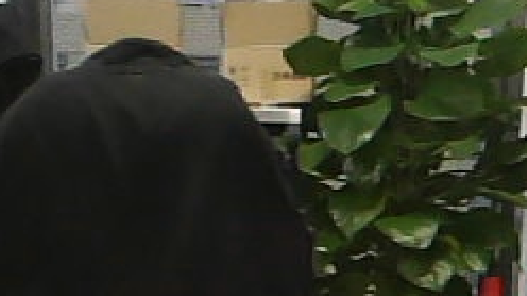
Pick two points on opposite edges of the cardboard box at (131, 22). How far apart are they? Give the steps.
Actual size ≈ 24.8 cm
Opposite edges: (86, 22), (181, 22)
Size in the image = 181 − 86 = 95 px
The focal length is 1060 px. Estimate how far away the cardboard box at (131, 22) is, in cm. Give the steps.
Distance = focal length × actual size ÷ size in the image = 1060 × 24.8 ÷ 95 = 276.7 cm
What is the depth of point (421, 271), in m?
2.717
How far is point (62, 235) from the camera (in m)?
1.599
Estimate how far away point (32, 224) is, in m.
1.598
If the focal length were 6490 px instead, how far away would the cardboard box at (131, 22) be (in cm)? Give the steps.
Distance = focal length × actual size ÷ size in the image = 6490 × 24.8 ÷ 95 = 1694.2 cm
